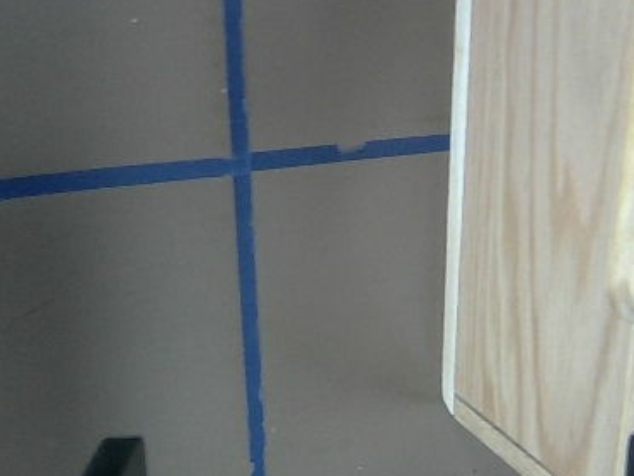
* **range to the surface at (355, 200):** 17 in.
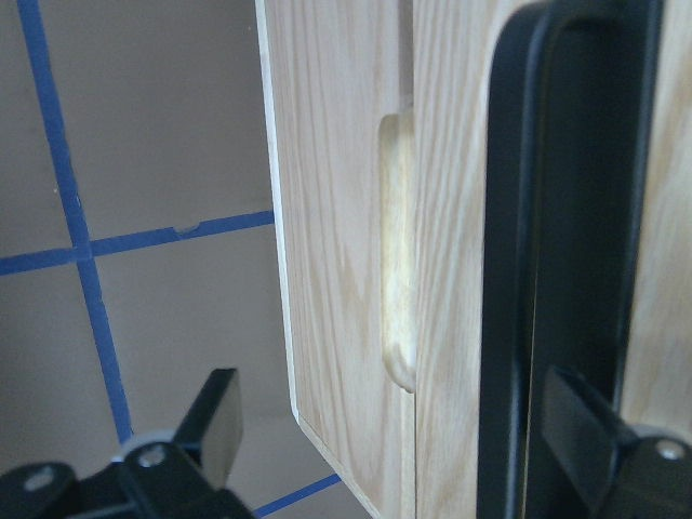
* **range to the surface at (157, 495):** 3 in.
